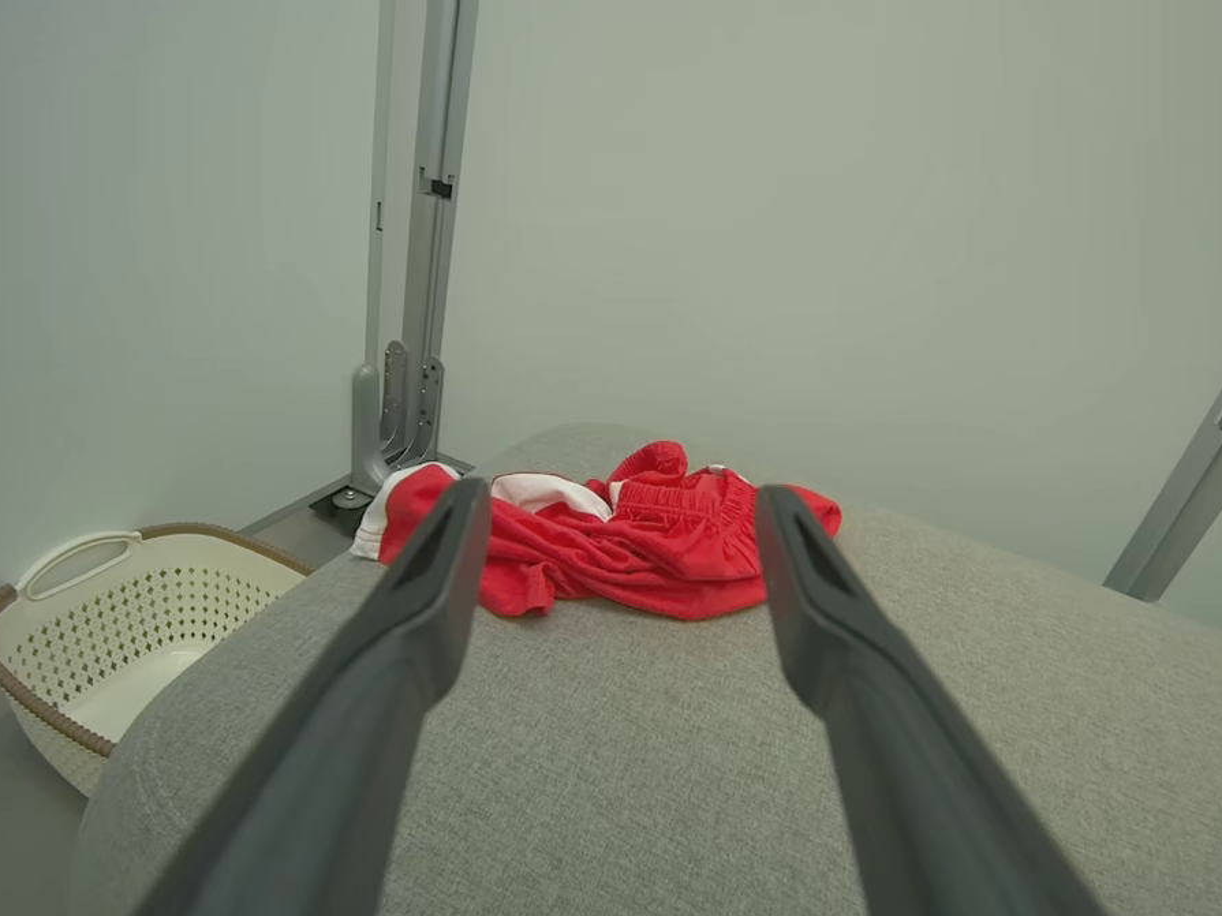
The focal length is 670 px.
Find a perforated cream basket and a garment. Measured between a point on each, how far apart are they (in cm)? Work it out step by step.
Perforated cream basket: pixel (83, 643), depth ≈ 52.6 cm
Garment: pixel (635, 537), depth ≈ 33.3 cm
Gap in the image plane ≈ 45.1 cm
Depth gap = 52.6 - 33.3 = 19.3 cm
Total distance = √(gap in the image plane² + depth gap²) = √(45.1² + 19.3²) = 49.1 cm
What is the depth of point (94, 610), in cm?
53.1
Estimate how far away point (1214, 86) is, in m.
0.552
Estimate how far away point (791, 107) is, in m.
0.635
